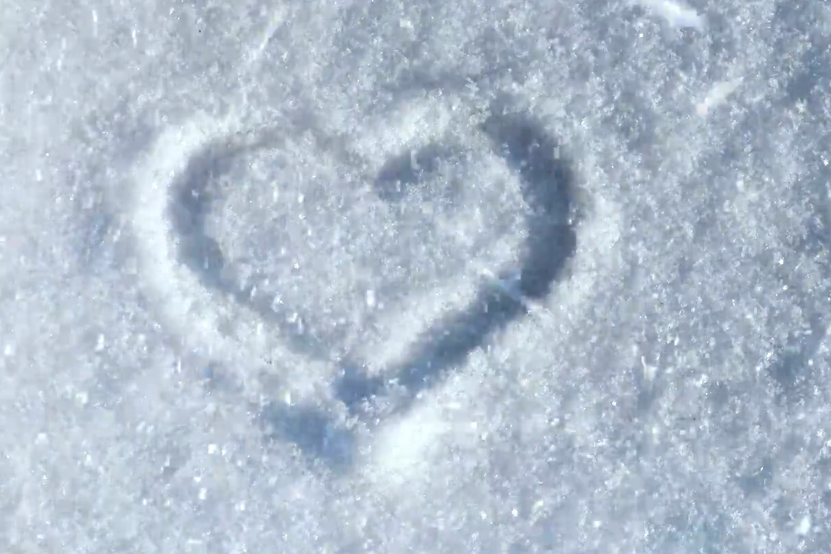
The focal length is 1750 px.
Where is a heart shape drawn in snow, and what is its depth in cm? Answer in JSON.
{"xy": [377, 204], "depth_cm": 35.1}
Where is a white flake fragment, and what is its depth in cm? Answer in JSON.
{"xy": [661, 7], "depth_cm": 35.1}
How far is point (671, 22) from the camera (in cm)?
35.1
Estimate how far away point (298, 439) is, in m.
0.351
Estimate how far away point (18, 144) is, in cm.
35.9
